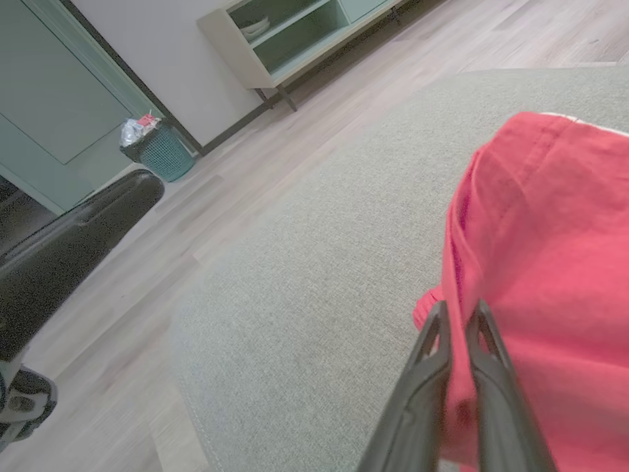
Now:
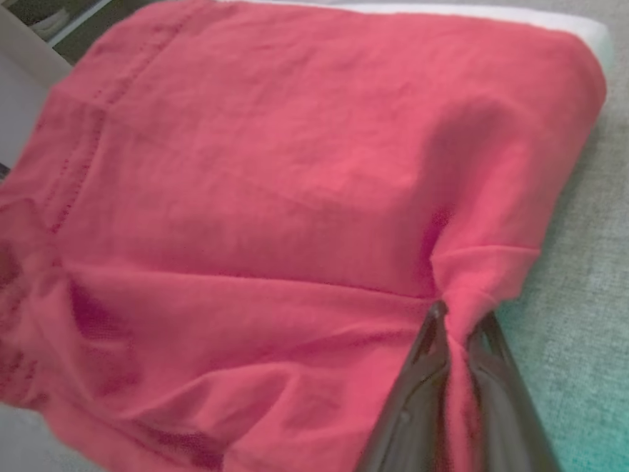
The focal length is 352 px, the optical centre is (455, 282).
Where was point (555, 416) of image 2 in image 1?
out of view
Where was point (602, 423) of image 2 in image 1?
out of view
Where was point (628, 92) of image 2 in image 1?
out of view
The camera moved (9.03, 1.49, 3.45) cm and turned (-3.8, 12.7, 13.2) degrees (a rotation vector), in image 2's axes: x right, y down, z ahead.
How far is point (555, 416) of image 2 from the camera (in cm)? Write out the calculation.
In image 1: out of view, so can't triangulate
Depth by eye ≈ 8.8 cm
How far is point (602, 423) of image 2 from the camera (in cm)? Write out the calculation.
In image 1: out of view, so can't triangulate
Depth by eye ≈ 8.3 cm
